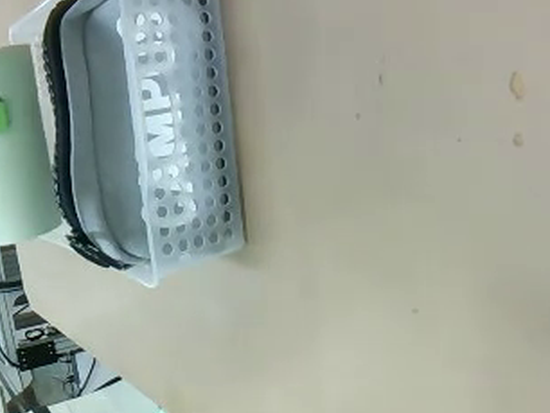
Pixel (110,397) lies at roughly 96 centimetres from the camera.
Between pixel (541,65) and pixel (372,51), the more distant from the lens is pixel (372,51).
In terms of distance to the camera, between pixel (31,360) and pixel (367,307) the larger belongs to pixel (31,360).
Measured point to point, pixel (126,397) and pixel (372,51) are 80 centimetres apart.
